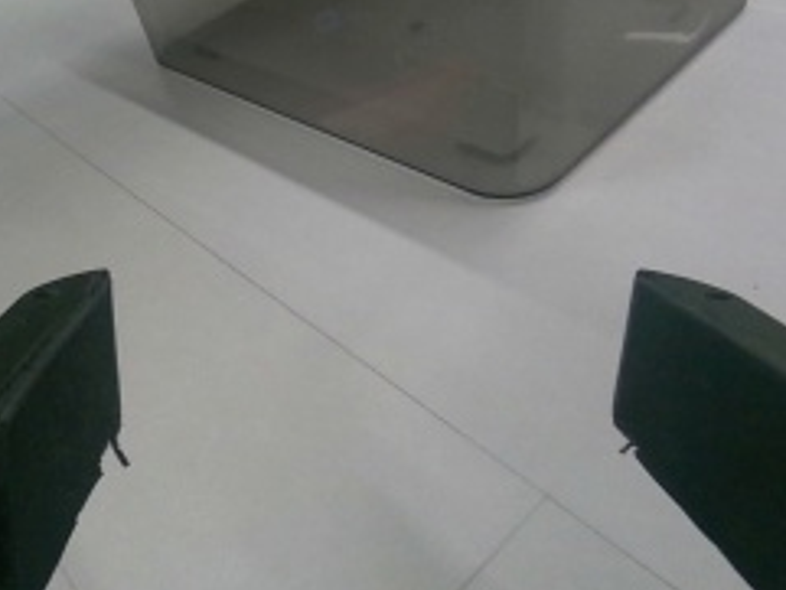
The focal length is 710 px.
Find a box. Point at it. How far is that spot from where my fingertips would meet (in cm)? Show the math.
Where the fingertips would meet: at (358, 321), depth ~ 11.2 cm
Box: at (458, 24), depth ~ 19.8 cm
Forward = object depth - fingertip depth = 19.8 - 11.2 = 8.6 cm
Right of the fingertips ~ 3.5 cm
Down from the fingertips ~ -7.8 cm
Distance = sqrt(forward**2 + right**2 + down**2) = sqrt(8.6**2 + 3.5**2 + (-7.8)**2) = 12.1 cm
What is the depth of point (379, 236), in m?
0.232
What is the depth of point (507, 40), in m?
0.192
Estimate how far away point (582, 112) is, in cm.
22.2
